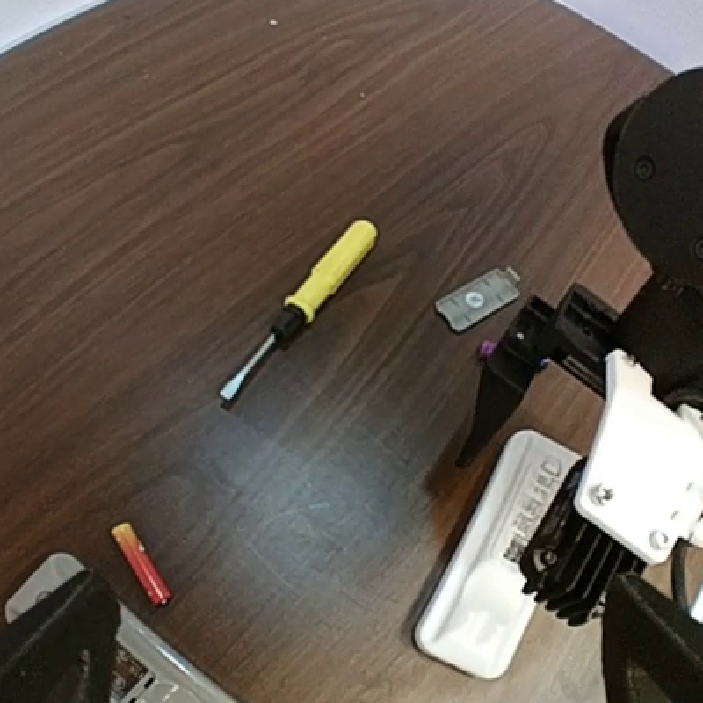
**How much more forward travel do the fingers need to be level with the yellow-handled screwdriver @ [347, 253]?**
279 millimeters

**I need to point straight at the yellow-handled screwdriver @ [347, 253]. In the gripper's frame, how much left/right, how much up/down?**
left: 8 millimeters and down: 32 millimeters

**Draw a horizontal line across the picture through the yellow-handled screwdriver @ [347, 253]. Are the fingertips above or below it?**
below

